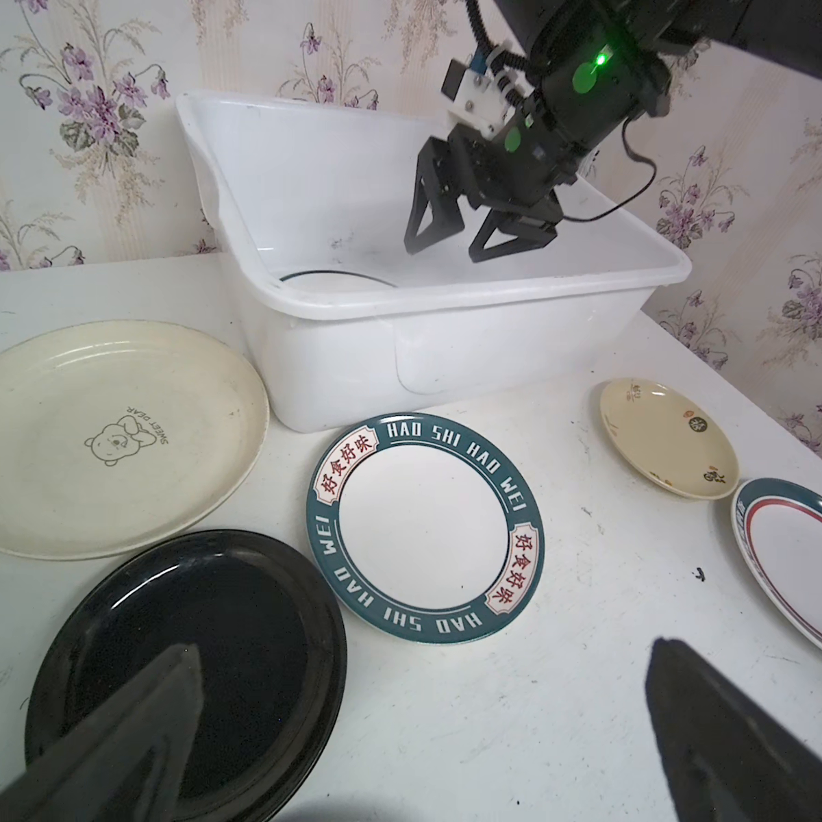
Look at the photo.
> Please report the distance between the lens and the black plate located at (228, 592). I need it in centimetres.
about 28.1 cm
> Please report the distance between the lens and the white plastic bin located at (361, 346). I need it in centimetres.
about 31.8 cm
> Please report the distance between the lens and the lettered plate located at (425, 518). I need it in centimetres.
about 35.6 cm
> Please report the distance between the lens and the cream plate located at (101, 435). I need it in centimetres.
about 33.4 cm
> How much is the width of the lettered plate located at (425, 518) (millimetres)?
about 178 mm
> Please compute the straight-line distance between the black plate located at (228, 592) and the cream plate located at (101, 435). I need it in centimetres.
about 15.3 cm
